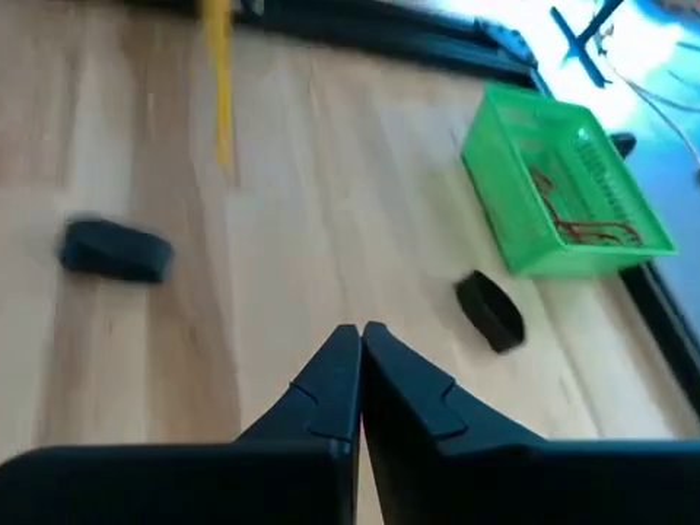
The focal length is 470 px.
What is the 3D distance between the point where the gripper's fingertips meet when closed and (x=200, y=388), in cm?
14.6

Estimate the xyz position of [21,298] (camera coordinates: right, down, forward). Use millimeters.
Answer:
(-157, 17, 215)

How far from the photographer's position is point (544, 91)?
49.3 cm

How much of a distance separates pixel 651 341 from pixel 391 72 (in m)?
0.309

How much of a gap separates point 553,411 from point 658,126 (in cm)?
298.4

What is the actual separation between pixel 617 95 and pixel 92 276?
312.0cm

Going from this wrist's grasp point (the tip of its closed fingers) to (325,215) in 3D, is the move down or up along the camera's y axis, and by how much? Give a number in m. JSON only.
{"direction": "up", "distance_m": 0.050}

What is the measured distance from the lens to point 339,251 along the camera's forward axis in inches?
11.94

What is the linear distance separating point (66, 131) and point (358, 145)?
0.654ft

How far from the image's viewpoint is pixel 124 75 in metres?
0.313

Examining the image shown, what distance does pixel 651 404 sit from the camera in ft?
1.099

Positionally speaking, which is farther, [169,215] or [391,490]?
[169,215]

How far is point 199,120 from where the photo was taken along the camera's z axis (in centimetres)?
31.7

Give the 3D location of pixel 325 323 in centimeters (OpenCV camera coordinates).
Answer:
(-1.4, 3.5, 27.2)

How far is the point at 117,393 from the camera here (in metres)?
0.210

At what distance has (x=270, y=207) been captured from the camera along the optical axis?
30.1 cm

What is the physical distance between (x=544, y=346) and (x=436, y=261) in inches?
3.60

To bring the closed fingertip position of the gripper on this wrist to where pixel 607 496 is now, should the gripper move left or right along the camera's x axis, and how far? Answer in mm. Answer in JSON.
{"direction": "right", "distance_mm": 16}

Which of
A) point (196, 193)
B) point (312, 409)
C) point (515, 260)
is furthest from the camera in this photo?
point (515, 260)

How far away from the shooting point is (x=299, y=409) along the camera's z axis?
0.215 feet

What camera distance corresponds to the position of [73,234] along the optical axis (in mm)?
222

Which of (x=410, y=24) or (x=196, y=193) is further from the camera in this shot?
(x=410, y=24)

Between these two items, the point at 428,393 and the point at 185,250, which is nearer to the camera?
the point at 428,393

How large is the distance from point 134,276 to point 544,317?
0.270 m

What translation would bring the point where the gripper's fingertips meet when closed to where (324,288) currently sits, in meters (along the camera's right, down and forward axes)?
(-0.019, -0.003, 0.175)

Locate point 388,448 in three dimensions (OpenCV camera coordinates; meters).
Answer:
(0.006, 0.030, 0.078)

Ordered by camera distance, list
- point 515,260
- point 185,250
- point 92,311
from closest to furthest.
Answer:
1. point 92,311
2. point 185,250
3. point 515,260
